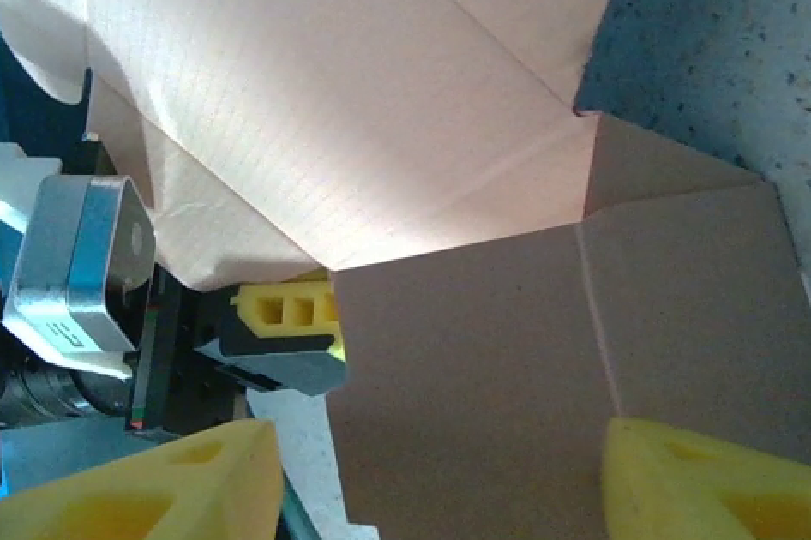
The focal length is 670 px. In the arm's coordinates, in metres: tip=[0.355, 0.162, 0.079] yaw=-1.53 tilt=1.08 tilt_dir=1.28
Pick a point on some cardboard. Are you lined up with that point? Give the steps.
Cardboard: pixel (498, 354)
Spot straight below the gripper: (476, 440)
Gap right in the picture ≈ -0.003 m
Gap up in the picture ≈ 0.011 m
Picture right, in the arm's axes = (cos(yaw), sin(yaw)) = (cos(-1.53), sin(-1.53)) = (0.041, -0.999)
Picture up, in the arm's axes = (-sin(yaw), cos(yaw)) = (0.999, 0.041)
Move = gap right * picture right + gap up * picture up = -0.003 * (0.041, -0.999) + 0.011 * (0.999, 0.041) = (0.011, 0.003) m
Goal = tip + move = (0.355, 0.162) + (0.011, 0.003) = (0.366, 0.165) m
Distance to move = sqrt(0.011^2 + 0.003^2) = 0.011 m
Lined up (within 0.02 m)? 0.011 < 0.02, so yes
